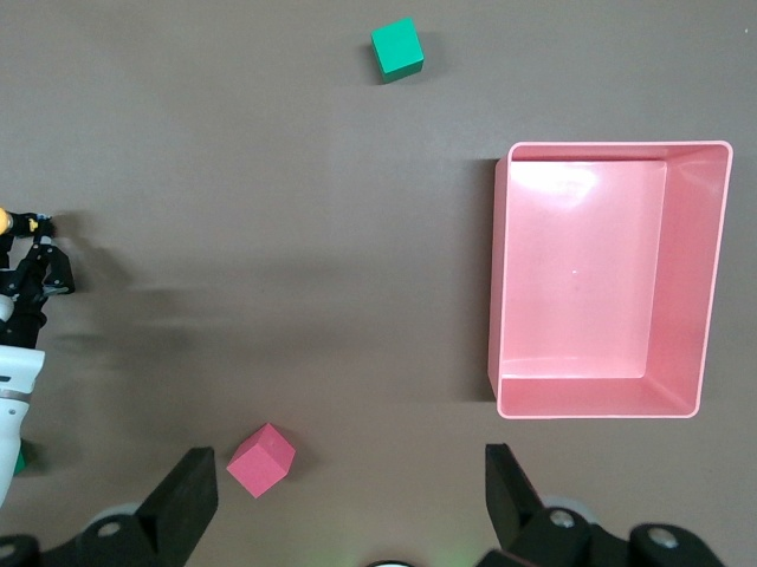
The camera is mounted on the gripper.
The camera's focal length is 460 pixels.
Moving the green cube at [398, 50] toward the pink bin at [608, 229]: is that a move to the left or to the right in this view?
right
Is the green cube at [398, 50] small enough across to fit between gripper fingers set to 20 mm? Return a boolean.
false
Take the green cube at [398, 50] as the reference point: in the frame, is the pink bin at [608, 229] up or down from it?
down
